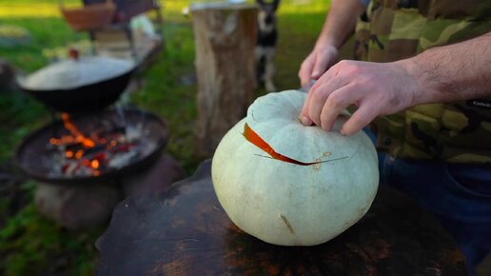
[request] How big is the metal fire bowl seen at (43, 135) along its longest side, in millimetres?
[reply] It measures roughly 533 mm.
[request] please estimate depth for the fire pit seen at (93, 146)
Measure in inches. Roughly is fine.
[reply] The depth is 73 in.
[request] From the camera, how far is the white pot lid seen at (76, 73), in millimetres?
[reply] Depth: 1761 mm.
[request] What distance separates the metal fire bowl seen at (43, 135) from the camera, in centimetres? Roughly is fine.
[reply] It's 190 cm away.
